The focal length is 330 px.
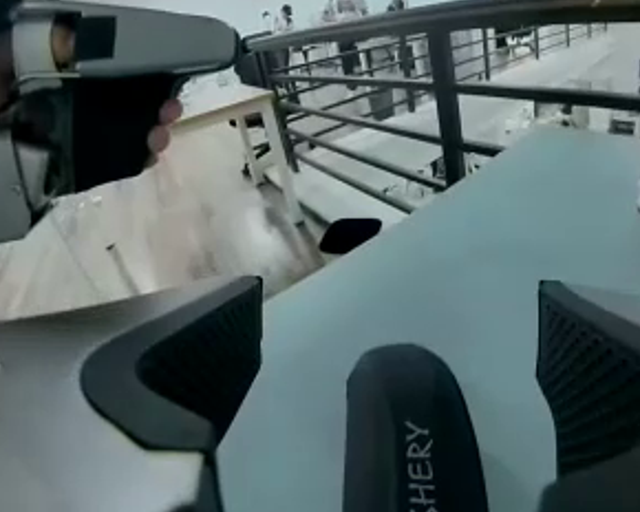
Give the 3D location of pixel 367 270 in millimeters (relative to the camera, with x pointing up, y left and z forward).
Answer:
(-16, -47, 349)

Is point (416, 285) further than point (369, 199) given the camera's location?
No

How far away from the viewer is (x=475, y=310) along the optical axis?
0.893ft

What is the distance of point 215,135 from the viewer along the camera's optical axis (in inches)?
148.50

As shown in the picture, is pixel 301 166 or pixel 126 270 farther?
pixel 301 166

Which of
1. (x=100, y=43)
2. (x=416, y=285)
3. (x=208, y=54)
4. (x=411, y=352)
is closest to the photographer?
(x=100, y=43)

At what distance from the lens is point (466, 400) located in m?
0.222

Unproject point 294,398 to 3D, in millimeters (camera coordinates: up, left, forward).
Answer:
(-106, 20, 263)

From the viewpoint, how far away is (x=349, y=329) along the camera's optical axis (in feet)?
0.981

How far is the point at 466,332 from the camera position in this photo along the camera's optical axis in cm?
26.1

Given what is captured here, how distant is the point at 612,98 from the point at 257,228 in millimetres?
1793

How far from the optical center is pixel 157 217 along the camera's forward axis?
2364mm

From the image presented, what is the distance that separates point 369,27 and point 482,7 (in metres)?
0.462

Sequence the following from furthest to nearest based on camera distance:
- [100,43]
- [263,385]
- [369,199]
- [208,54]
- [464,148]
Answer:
[369,199]
[464,148]
[263,385]
[208,54]
[100,43]

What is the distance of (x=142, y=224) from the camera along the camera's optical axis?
232.4 cm

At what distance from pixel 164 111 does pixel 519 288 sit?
0.979 feet

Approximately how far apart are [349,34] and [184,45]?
1.101m

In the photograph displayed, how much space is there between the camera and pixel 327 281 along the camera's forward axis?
351 mm

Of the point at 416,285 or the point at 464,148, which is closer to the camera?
the point at 416,285

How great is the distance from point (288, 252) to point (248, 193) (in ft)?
2.745

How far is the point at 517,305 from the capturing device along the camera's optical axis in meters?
0.259

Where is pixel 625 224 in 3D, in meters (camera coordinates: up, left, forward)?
(0.005, -0.312, 0.264)

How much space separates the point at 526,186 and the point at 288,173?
1462 millimetres
